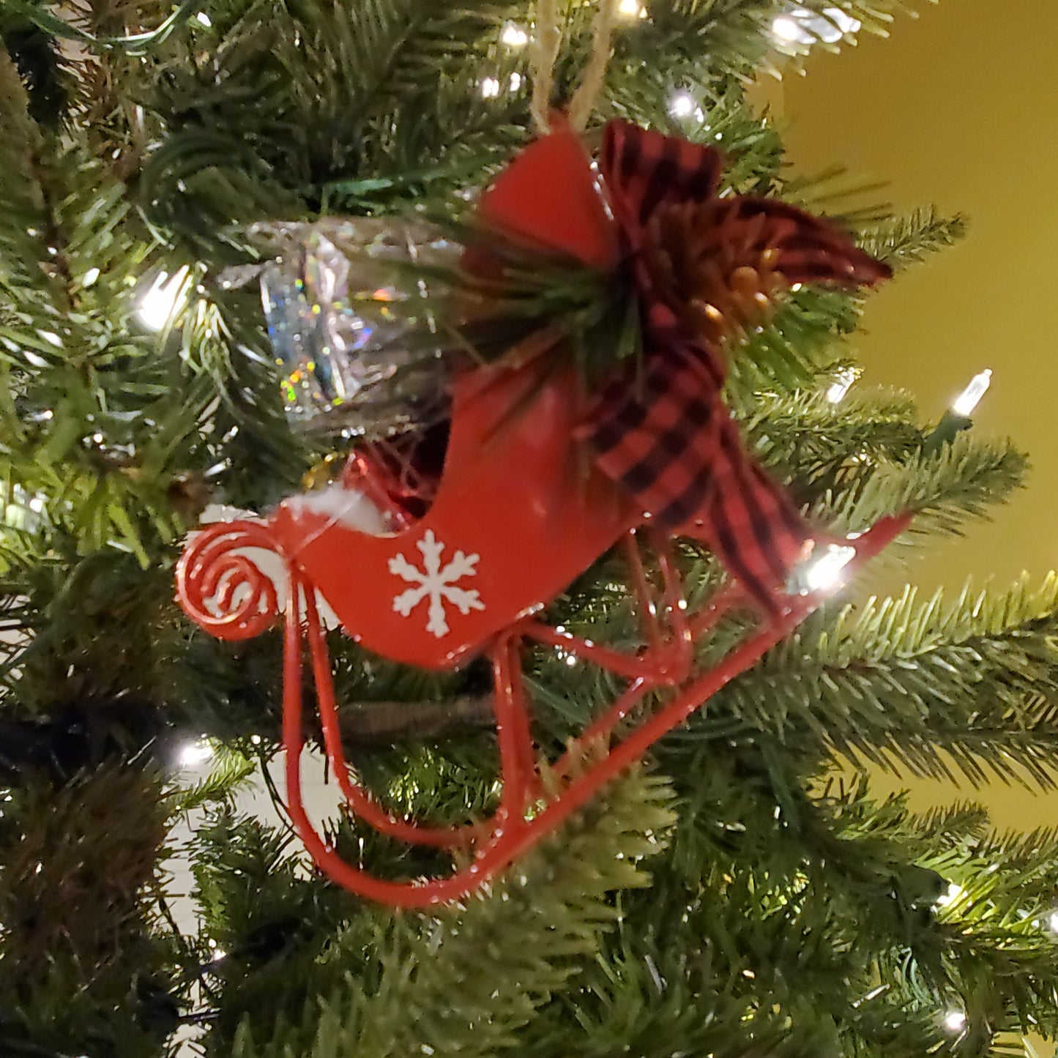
### Figure out the length of the red wire frame at (515, 722). A rough figure will do. Write numbers in words.
One hundred twenty-three millimetres

### Quick check: width of the red wire frame at (515, 722)? A rough figure will do. Write numbers in words.
Thirty-four millimetres

### Quick check: width of the white snowflake decal at (435, 583)? A rough figure will do. Write numbers in words.
Seventeen millimetres

### How wide is the plaid bow at (687, 375), for grasping purposes? A rough figure will do. Write numbers in words.
Fifty millimetres

